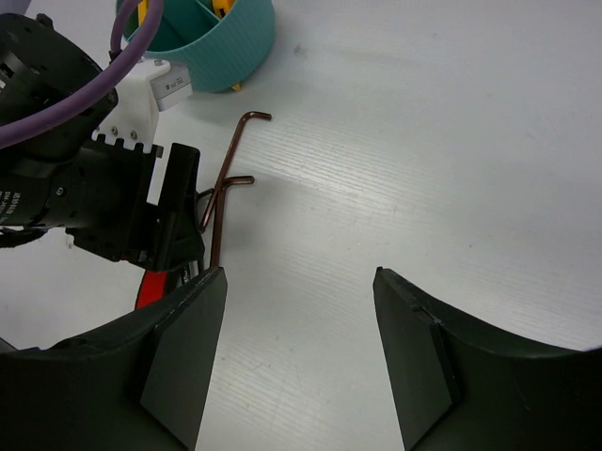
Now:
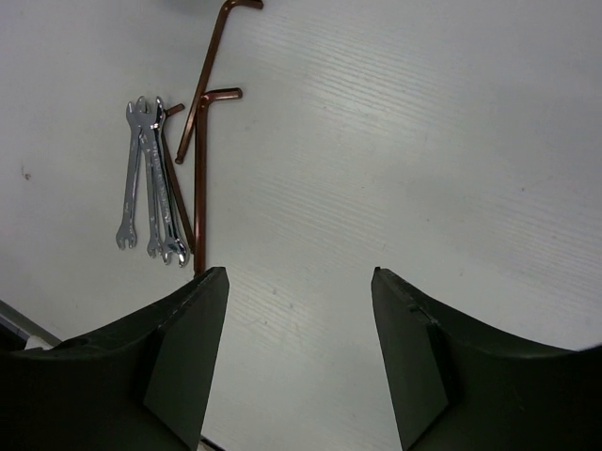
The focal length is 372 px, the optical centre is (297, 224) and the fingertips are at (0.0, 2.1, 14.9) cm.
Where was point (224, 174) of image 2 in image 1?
[237, 240]
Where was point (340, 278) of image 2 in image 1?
[332, 324]
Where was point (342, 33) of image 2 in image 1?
[330, 136]
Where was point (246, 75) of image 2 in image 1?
[258, 166]
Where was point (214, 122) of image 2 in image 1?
[231, 201]
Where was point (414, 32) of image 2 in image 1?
[382, 135]
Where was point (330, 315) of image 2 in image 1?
[325, 356]
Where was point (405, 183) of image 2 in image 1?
[382, 244]
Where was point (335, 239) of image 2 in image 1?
[327, 290]
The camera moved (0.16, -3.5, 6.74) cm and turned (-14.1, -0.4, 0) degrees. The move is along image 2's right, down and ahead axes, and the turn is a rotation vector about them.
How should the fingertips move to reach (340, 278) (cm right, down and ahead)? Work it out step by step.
In image 1: (332, 324)
Lens distortion: small
Corrected for the turn = (332, 324) rotated by (14.1, 0.4, 0) degrees = (333, 230)
Disparity in y = 230 - 278 = -48 px
Pixels from centre = 230 - 224 = 6 px
Depth = (focal length · move down - pixels from centre · move ahead) / disparity = (372 · (-3.5) - 6 · 6.74) / (-48) = (-1302 - 40.44) / (-48) = -1342.44 / (-48) = 28.0 cm
Right of the camera = (x - centre x) · depth / focal length = (340 - 297) · 28.0 / 372 = 3.2 cm
Down from the camera = (y - centre y) · depth / focal length = (278 - 224) · 28.0 / 372 = 4.1 cm
Offset = (right, down, depth) - fingertips = (3.2, 4.1, 28.0) - (0.0, 2.1, 14.9) = (3.2, 2.0, 13.1) cm
Would closing now pinch that exact spot? no
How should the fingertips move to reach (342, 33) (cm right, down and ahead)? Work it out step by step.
In image 1: (330, 136)
Lens distortion: small
Corrected for the turn = (330, 136) rotated by (14.1, 0.4, 0) degrees = (336, 31)
Disparity in x = 336 - 342 = -6 px, too small to triangulate
Estimated depth ≈ 27.4 cm
Right of the camera ≈ 3.4 cm
Down from the camera ≈ -14.2 cm
Offset = (right, down, depth) - fingertips = (3.4, -14.2, 27.4) - (0.0, 2.1, 14.9) = (3.4, -16.3, 12.5) cm
Would closing now pinch that exact spot? no
